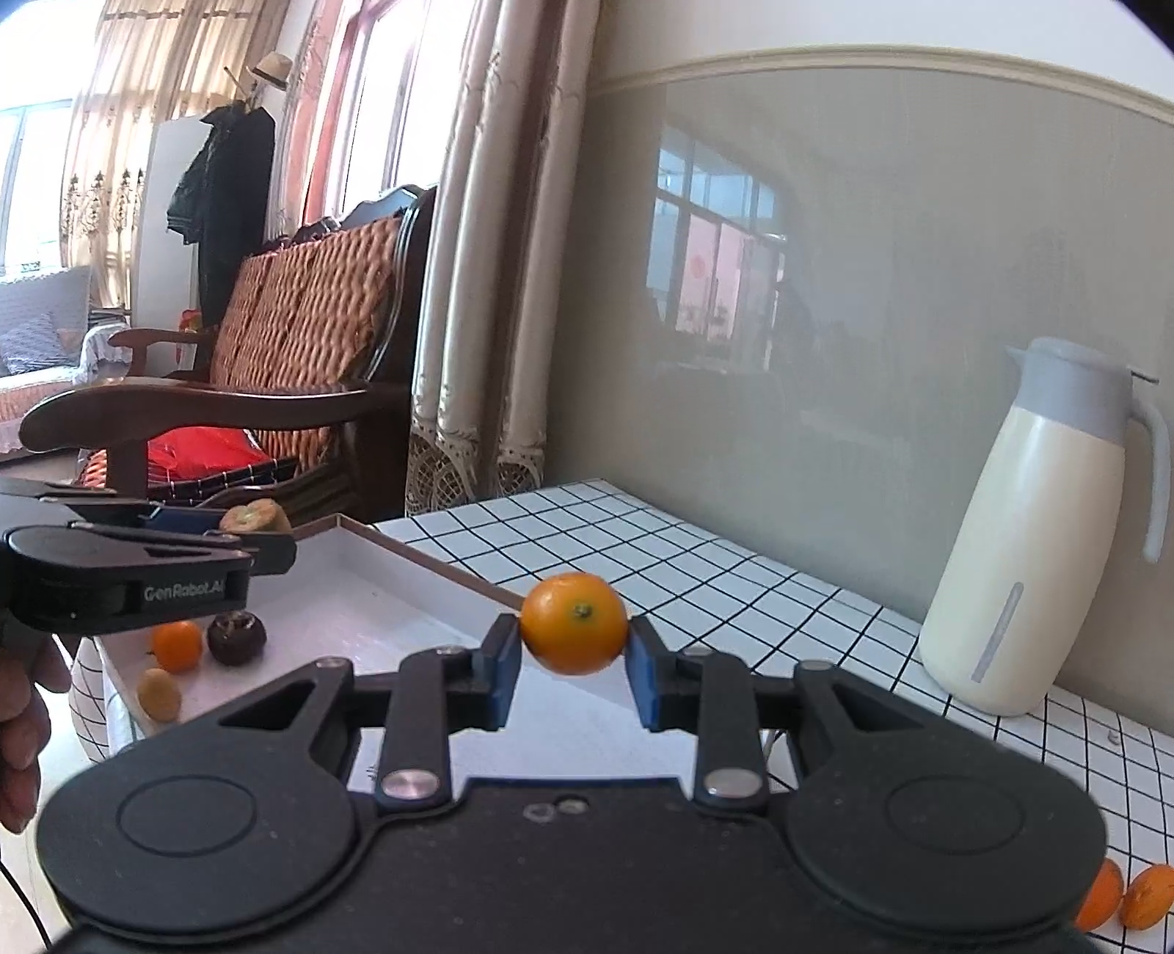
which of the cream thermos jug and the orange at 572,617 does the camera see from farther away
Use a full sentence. Between the orange at 572,617 and the cream thermos jug, the one that lies farther from the camera is the cream thermos jug.
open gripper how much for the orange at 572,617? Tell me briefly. In reality, the orange at 572,617 is 2.6 centimetres wide.
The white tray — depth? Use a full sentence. Along the camera's viewing axis, the white tray is 36.9 centimetres out.
